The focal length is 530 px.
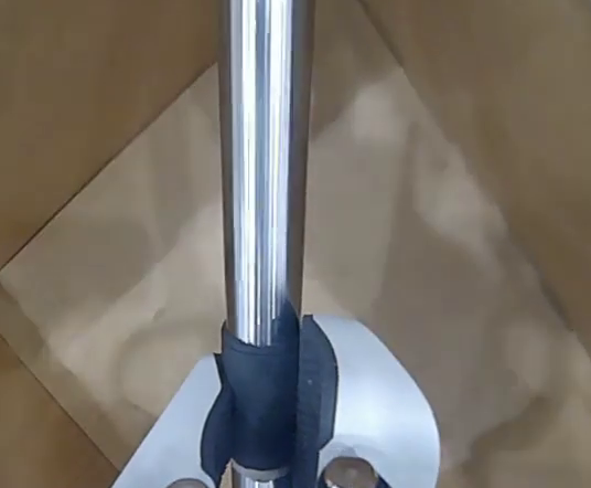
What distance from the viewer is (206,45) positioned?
21.0cm

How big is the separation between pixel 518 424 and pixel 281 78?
207 mm

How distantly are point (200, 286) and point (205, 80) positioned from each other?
0.290 ft

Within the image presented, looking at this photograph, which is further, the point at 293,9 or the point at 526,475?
the point at 526,475

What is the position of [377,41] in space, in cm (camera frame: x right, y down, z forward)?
(3.0, -7.6, 21.9)

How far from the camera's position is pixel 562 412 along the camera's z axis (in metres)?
0.231

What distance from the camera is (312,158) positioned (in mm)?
229

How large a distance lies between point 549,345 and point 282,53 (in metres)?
0.191

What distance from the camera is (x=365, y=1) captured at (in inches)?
8.29

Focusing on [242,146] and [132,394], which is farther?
[132,394]

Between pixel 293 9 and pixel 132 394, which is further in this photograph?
pixel 132 394

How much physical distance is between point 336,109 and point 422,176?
0.044 metres

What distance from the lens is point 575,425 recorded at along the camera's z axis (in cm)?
23.1

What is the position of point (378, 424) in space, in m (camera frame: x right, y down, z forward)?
(0.014, 0.033, 0.093)

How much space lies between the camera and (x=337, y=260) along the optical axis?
0.234 meters

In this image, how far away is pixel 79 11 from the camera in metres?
0.141

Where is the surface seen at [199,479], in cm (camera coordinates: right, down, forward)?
(-1.6, 3.9, 8.1)

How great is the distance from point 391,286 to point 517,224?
5.6 centimetres

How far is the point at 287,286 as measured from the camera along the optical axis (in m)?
0.107

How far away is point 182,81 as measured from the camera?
0.731 ft

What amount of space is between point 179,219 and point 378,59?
10.7 centimetres
